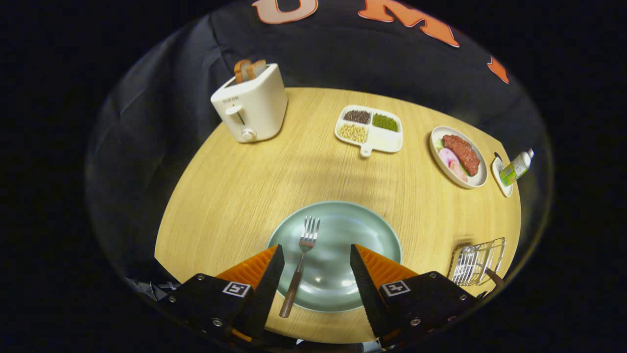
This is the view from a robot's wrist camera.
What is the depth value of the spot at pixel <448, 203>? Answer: 25.8 centimeters
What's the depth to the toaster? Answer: 26.5 centimeters
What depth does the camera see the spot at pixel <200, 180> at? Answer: 34.3 centimeters
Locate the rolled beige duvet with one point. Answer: I can't spot any rolled beige duvet.
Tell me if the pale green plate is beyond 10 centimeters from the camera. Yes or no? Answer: yes
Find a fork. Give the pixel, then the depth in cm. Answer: <299, 263>, 21.5 centimeters
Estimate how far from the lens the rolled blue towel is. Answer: I can't see the rolled blue towel here.
